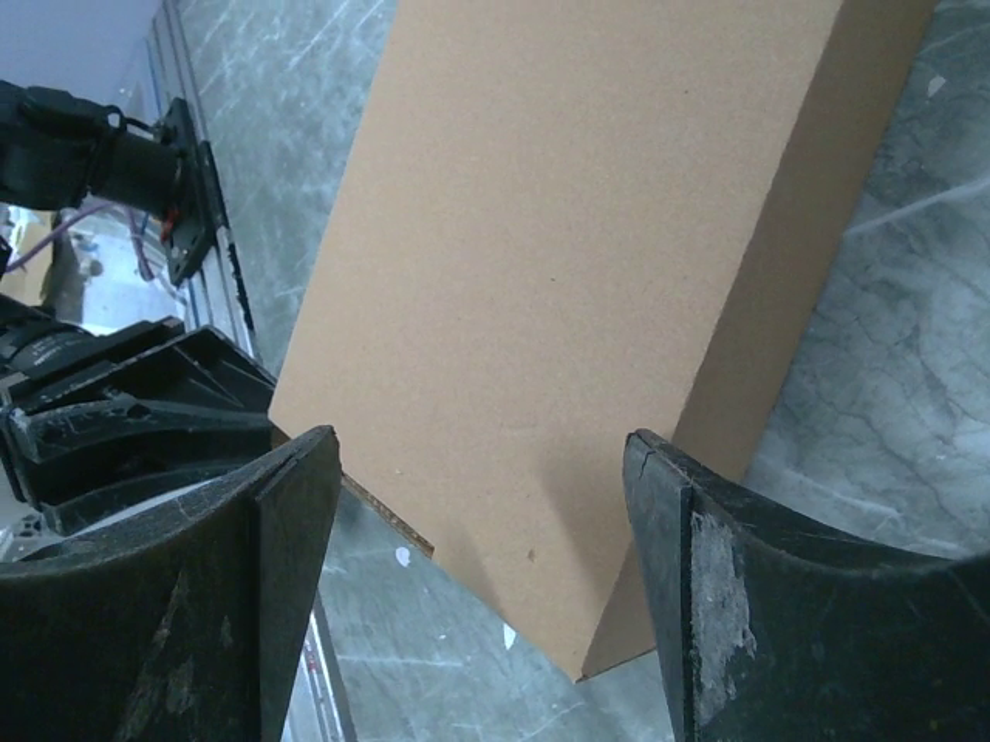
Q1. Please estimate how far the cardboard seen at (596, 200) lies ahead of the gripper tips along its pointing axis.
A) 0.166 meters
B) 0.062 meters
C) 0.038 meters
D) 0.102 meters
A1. B

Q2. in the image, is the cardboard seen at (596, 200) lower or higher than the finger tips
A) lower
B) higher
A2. B

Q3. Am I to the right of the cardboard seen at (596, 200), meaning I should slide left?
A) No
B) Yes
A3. A

